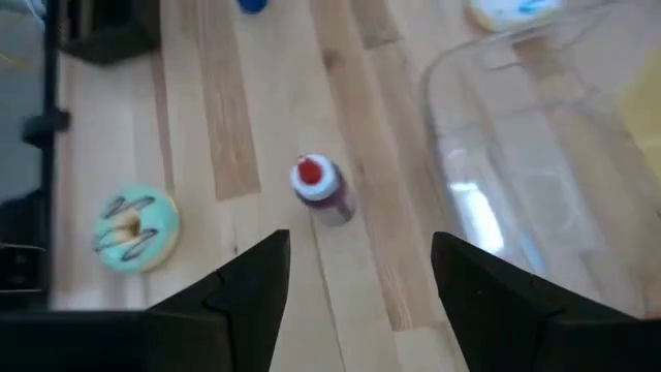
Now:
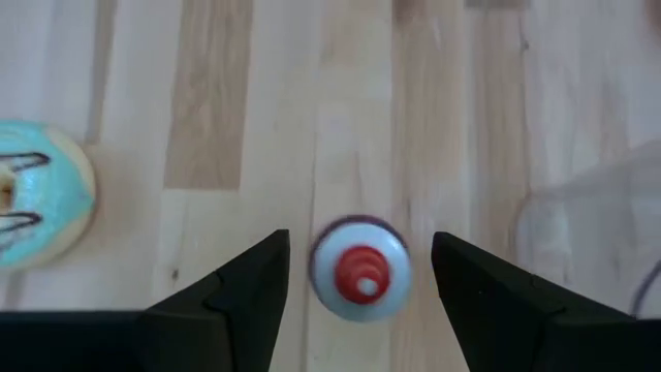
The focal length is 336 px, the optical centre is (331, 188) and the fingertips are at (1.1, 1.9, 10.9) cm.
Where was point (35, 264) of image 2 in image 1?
[157, 261]
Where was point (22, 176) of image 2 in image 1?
[141, 212]
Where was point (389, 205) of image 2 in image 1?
[350, 172]
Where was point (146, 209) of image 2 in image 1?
[209, 216]
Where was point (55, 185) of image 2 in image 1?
[159, 212]
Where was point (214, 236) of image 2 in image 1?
[252, 221]
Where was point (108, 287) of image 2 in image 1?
[199, 266]
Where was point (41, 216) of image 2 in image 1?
[157, 229]
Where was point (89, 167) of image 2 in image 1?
[173, 201]
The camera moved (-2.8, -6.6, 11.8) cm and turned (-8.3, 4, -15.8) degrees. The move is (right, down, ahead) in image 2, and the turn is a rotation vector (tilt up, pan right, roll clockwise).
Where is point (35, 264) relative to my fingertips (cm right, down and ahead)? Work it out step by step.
Same point in image 1: (157, 261)
Lens distortion: small
Without the rotation = (157, 261) rotated by (8.3, -4, 15.8) degrees = (121, 159)
Disparity in y = 159 - 264 = -105 px
Pixels from centre = 159 - 188 = -29 px
Depth = (focal length * move down - pixels from centre * move ahead) / disparity = (336 * (-6.6) - (-29) * 11.8) / (-105) = (-2217.6 - (-342.2)) / (-105) = -1875.4 / (-105) = 17.9 cm
Right of the camera: about -16.0 cm
Down from the camera: about 4.1 cm
Offset = (right, down, depth) - fingertips = (-16.0, 4.1, 17.9) - (1.1, 1.9, 10.9) = (-17.1, 2.2, 7.0) cm
Between the fingers? no
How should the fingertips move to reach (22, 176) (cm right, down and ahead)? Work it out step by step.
Same point in image 1: (141, 212)
Lens distortion: small
Without the rotation = (141, 212) rotated by (8.3, -4, 15.8) degrees = (114, 105)
Disparity in x = 114 - 22 = 92 px
Pixels from centre = 114 - 331 = -217 px
Depth = (focal length * move right - pixels from centre * move ahead) / disparity = (336 * (-2.8) - (-217) * 11.8) / 92 = (-940.8 - (-2560.6)) / 92 = 1619.8 / 92 = 17.6 cm
Right of the camera: about -16.4 cm
Down from the camera: about -0.6 cm
Offset = (right, down, depth) - fingertips = (-16.4, -0.6, 17.6) - (1.1, 1.9, 10.9) = (-17.5, -2.5, 6.7) cm
Between the fingers? no
